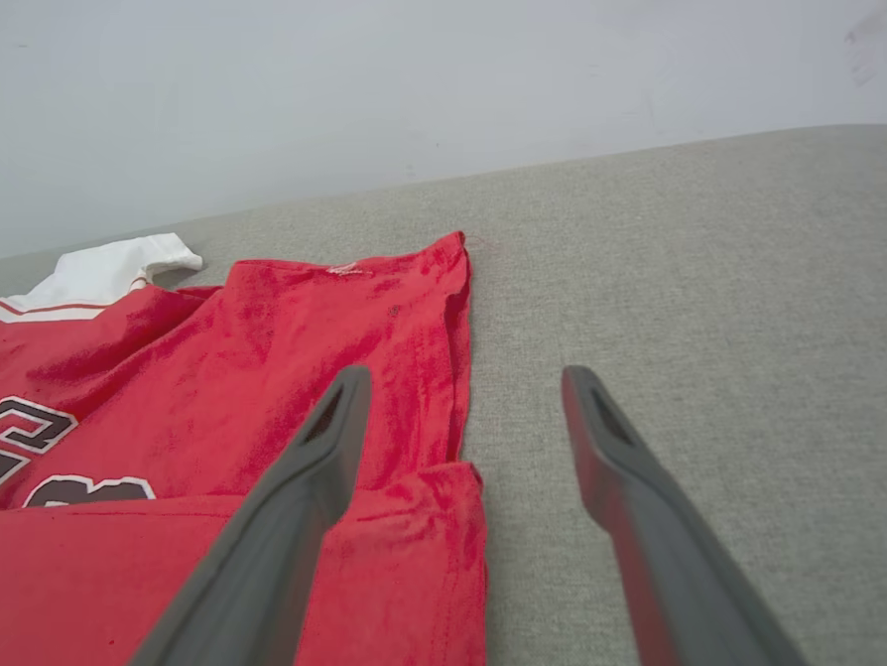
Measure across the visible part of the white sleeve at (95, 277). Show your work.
True size ~ 14.1 cm
Edges: (3, 320), (180, 239)
Size in pixels = sqrt((180 - 3)**2 + (320 - 239)**2) = 195 px
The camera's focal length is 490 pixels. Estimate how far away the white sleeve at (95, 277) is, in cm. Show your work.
Distance = focal length * true size / size in pixels = 490 * 14.1 / 195 = 35.4 cm
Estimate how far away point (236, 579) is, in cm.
6.1
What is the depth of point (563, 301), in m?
0.255
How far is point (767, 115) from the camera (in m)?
0.501
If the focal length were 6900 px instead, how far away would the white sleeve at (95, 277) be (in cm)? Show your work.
Distance = focal length * true size / size in pixels = 6900 * 14.1 / 195 = 498.9 cm
